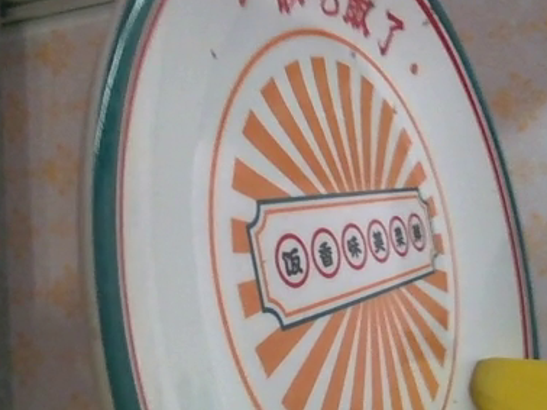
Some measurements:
> What is the true 3D distance from point (455, 238) to point (371, 402)? Round it.
Approximately 3 inches.
> Say the depth of point (455, 238). Round it.
Approximately 7 inches.
> Between the plate @ (317, 254) and point (19, 122), what's the distance? Round it.
Approximately 25 inches.
> Estimate the distance from the camera to point (151, 78). Round it.
Approximately 3 inches.
> Can you tell how far the plate @ (317, 254) is from the camera? Round it.
Approximately 5 inches.
> What's the camera's distance to point (371, 402)? Round it.
Approximately 5 inches.
